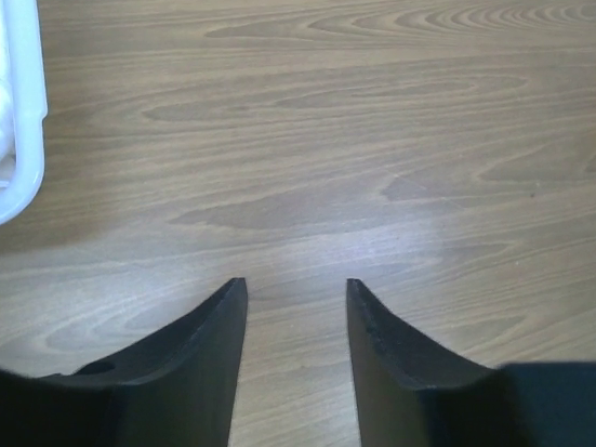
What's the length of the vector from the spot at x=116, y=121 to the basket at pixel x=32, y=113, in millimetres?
113
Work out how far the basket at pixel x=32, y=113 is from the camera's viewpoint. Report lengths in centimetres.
24.8
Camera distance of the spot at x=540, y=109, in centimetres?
44.7
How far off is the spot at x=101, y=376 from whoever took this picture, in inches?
2.6
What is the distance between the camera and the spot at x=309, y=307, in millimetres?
365
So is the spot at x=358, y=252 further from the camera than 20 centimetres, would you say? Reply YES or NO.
YES
